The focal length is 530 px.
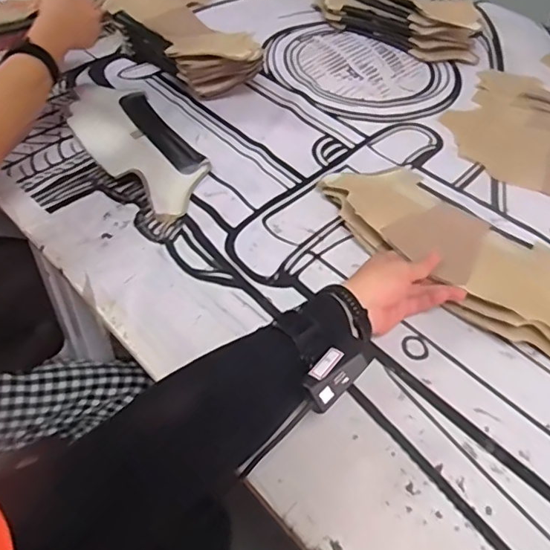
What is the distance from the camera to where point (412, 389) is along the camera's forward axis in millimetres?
571

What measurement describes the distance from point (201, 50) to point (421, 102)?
396mm

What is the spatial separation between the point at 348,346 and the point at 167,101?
0.577 metres

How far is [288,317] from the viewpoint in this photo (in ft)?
1.712

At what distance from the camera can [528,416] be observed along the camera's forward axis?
56.3cm

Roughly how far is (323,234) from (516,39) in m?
0.754

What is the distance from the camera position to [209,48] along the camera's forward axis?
0.799m

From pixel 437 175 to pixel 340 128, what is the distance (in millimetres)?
176

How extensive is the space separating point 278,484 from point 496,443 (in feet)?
0.714

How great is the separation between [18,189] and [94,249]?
17.0 cm

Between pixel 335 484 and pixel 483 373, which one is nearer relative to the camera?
pixel 335 484

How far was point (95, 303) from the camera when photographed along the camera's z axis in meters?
0.604

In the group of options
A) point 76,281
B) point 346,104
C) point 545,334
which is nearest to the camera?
point 545,334

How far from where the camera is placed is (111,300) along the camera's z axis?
0.616 meters

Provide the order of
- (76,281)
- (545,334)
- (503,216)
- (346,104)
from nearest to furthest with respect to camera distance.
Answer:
(545,334) < (76,281) < (503,216) < (346,104)

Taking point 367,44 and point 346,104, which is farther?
point 367,44

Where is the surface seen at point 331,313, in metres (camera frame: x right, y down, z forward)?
(0.054, 0.034, 0.518)

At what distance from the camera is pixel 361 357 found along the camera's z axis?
482mm

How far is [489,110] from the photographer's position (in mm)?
859

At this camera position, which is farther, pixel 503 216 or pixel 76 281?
pixel 503 216

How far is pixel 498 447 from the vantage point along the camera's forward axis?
21.35 inches

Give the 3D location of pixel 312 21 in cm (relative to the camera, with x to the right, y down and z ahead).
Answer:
(8.2, -55.6, 107.7)

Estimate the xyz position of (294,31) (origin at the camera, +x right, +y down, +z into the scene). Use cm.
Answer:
(4.2, -51.7, 104.7)
